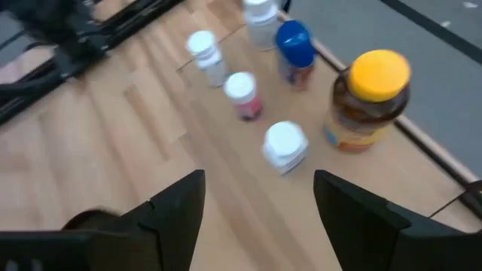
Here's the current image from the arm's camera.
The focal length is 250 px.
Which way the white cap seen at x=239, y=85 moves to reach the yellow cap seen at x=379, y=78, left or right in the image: right.
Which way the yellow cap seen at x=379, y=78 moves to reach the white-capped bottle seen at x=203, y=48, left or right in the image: left.
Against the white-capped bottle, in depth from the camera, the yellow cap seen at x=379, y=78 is closer.
